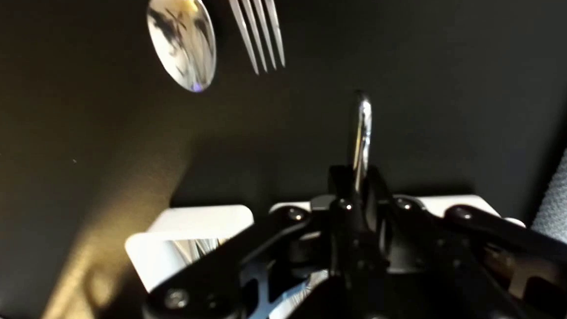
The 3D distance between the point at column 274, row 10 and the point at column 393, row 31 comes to 73 mm.
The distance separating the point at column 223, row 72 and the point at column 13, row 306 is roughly 378 mm.
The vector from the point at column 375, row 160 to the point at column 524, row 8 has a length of 132 mm.
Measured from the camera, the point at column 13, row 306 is 407 mm away.
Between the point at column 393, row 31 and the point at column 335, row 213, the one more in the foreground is the point at column 335, row 213.
